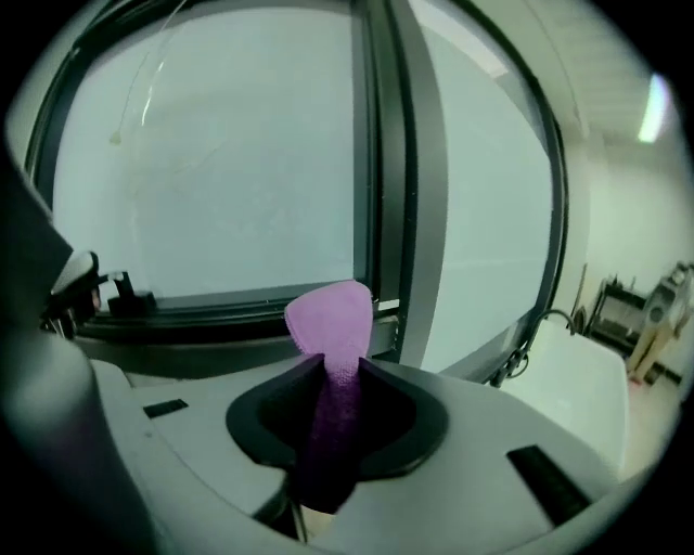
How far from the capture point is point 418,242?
0.201 metres

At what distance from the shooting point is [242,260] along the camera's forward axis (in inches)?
9.03

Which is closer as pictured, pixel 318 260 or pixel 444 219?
pixel 444 219

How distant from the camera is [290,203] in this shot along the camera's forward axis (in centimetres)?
22.5

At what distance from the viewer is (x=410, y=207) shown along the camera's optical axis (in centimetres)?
19.1

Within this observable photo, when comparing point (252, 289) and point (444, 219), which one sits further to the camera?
point (252, 289)

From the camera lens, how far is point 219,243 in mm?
210

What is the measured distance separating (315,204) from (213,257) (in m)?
0.181

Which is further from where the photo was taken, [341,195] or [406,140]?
[341,195]

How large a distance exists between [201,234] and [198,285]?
0.084m

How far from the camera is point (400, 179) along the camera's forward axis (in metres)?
0.178

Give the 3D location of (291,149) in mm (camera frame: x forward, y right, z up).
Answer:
(199, -84, 187)

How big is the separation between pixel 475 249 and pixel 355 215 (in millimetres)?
355

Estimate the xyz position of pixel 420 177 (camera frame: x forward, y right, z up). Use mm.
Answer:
(174, 88, 121)

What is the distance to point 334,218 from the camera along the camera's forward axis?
25.2 centimetres

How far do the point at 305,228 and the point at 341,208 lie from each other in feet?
0.213

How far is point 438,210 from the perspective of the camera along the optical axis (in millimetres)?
197
